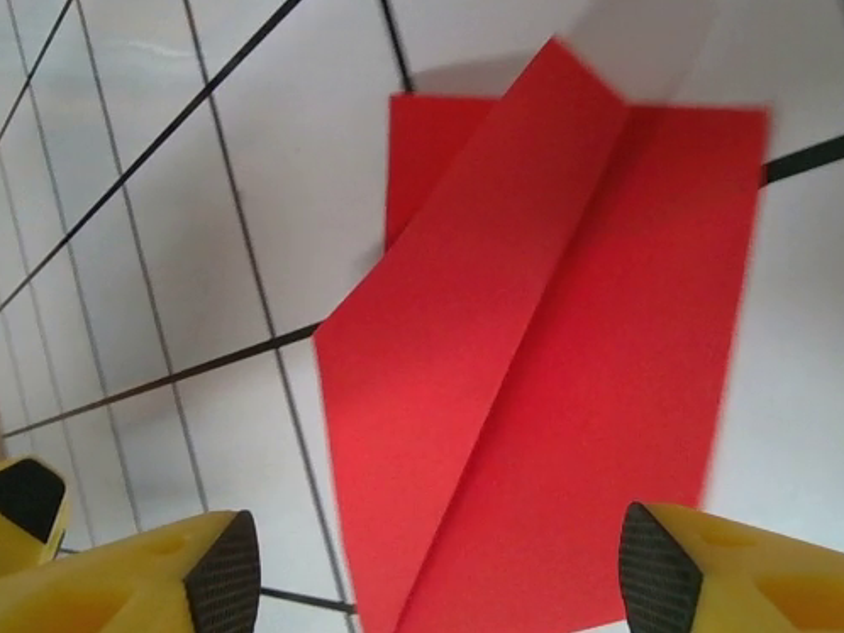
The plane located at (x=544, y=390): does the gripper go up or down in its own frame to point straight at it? Down
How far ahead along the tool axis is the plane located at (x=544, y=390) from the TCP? 6.6 centimetres
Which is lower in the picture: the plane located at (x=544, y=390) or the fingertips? The fingertips
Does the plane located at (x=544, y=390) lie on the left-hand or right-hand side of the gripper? Right
